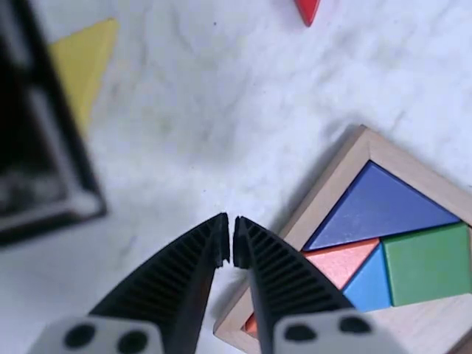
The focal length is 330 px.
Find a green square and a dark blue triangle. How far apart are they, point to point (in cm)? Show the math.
Green square: at (428, 261), depth ~ 14.4 cm
Dark blue triangle: at (379, 206), depth ~ 13.9 cm
Offset across the image ~ 3.3 cm
Depth offset = 14.4 - 13.9 = 0.5 cm
Straight-line distance = sqrt(offset across the image**2 + depth offset**2) = sqrt(3.3**2 + 0.5**2) = 3.3 cm
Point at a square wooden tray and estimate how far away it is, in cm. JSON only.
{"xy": [324, 185], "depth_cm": 14.0}
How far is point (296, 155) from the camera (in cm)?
14.7
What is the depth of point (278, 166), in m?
0.15
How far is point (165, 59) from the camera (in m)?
0.14
